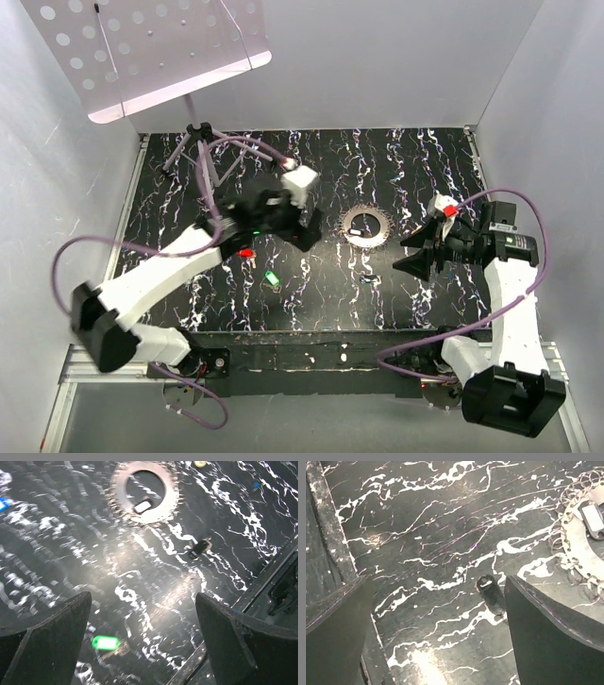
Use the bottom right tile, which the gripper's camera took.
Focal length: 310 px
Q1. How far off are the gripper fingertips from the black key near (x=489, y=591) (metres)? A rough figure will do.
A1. 0.21 m

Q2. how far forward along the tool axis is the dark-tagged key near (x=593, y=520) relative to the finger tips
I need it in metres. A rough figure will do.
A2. 0.16 m

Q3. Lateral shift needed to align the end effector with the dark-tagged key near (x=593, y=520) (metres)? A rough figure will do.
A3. right 0.17 m

